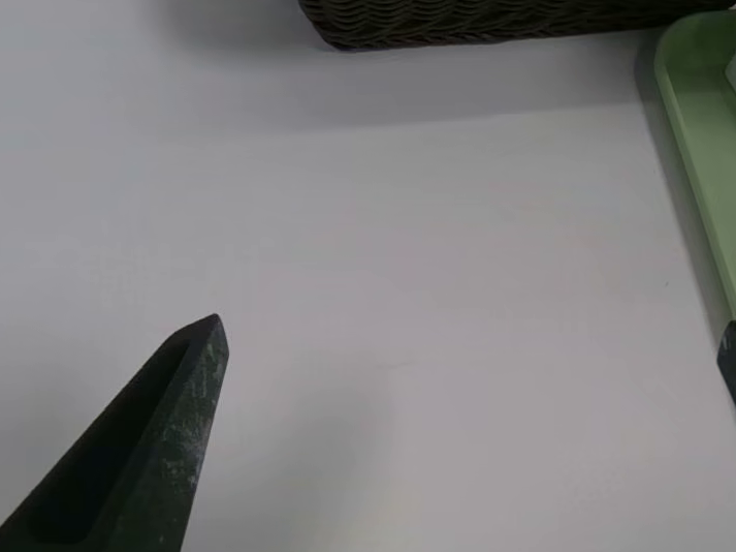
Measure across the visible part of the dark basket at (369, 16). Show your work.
Real size: about 19.5 cm
Opposite edges: (308, 16), (680, 16)
Size in pixels = 680 - 308 = 372 px
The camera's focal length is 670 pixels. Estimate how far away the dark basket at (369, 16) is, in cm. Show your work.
Distance from the camera = focal length * real size / size in pixels = 670 * 19.5 / 372 = 35.1 cm
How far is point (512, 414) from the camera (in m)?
0.280
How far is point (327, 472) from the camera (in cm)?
26.9
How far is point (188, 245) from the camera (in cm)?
30.6
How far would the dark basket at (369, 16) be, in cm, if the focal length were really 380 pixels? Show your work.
Distance from the camera = focal length * real size / size in pixels = 380 * 19.5 / 372 = 19.9 cm
